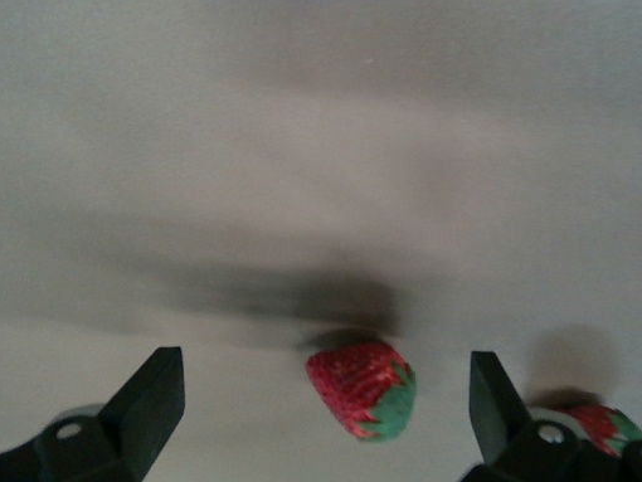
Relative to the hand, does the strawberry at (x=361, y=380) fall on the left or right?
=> Right.
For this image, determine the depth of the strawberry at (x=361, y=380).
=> Around 162 mm.
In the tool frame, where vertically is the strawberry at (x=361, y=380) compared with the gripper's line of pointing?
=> Down by 6 mm.
